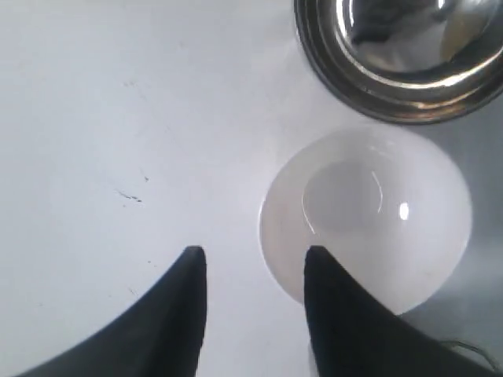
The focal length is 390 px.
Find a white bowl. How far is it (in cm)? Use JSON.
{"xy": [374, 194], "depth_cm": 26.9}
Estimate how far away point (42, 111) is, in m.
0.252
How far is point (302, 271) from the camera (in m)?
0.278
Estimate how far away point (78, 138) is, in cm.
25.6
